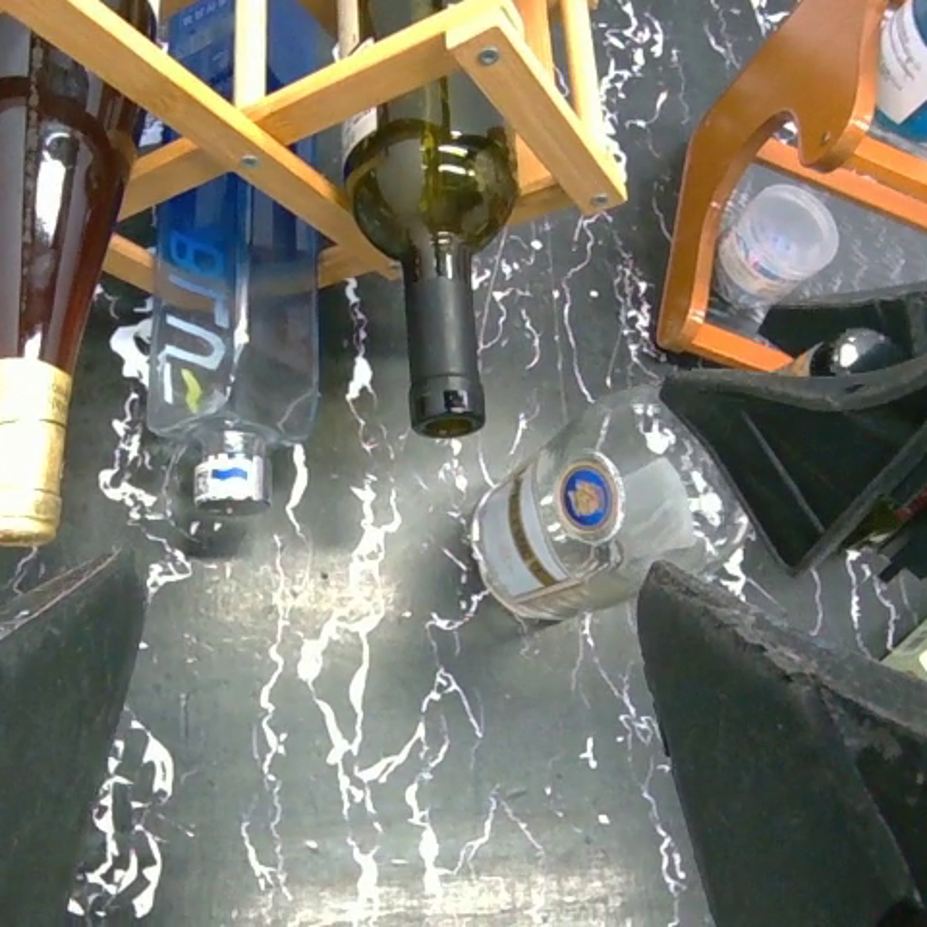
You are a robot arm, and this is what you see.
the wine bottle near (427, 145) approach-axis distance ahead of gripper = 22.8 centimetres
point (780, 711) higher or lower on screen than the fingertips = Lower
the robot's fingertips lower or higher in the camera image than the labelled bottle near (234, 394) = Lower
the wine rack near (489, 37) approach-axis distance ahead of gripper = 20.4 centimetres
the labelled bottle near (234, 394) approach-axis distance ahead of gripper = 17.4 centimetres
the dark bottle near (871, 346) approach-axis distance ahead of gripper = 12.9 centimetres
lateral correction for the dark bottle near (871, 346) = Right: 16.1 centimetres
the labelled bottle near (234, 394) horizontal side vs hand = Left
